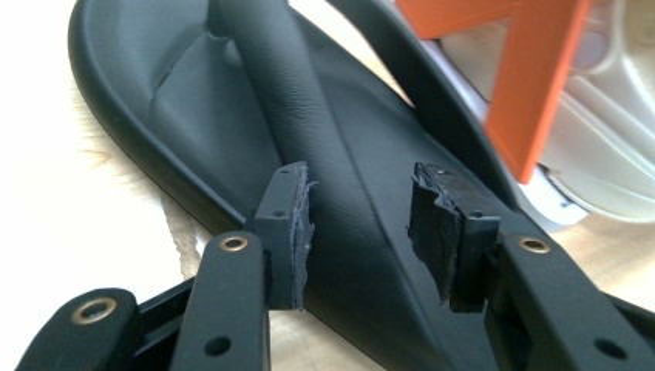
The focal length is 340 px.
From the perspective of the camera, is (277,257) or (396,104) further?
(396,104)

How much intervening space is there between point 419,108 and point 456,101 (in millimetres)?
21

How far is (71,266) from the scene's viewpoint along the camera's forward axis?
0.389ft

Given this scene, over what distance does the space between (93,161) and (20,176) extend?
0.078 ft

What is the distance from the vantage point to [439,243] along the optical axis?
0.088 meters

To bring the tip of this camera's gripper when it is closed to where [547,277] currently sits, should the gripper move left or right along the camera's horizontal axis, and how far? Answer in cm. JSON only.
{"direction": "right", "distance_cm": 3.0}

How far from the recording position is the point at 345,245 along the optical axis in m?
0.101

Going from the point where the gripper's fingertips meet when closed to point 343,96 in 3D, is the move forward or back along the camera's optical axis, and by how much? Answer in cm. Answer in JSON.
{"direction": "forward", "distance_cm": 7.4}

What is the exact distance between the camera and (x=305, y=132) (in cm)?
10.8

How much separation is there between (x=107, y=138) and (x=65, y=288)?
6.3 centimetres

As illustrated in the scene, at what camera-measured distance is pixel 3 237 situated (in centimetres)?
11.7

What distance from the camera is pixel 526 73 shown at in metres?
0.161

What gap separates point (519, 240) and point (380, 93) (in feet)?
0.464

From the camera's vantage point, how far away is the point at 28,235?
4.69 inches

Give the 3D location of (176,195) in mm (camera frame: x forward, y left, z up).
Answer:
(131, 59, -4)

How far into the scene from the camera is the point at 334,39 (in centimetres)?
20.3

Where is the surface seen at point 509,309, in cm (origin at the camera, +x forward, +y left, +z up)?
(6.9, -3.7, -2.6)

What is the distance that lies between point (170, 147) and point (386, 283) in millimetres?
85

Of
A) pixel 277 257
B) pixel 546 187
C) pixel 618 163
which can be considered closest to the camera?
pixel 277 257

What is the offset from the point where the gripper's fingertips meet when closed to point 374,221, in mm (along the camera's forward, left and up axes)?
(-13, -4, -3)

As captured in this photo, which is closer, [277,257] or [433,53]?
[277,257]

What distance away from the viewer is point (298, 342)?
0.425 feet

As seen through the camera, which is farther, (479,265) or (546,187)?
(546,187)

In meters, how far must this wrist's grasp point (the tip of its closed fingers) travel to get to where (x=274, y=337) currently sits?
0.060

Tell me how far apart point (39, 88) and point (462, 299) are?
0.604 ft

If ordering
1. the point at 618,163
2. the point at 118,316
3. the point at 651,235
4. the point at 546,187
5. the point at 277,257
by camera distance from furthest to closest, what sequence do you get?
the point at 651,235
the point at 546,187
the point at 618,163
the point at 277,257
the point at 118,316

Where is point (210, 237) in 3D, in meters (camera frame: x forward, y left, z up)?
(0.137, 0.048, -0.021)
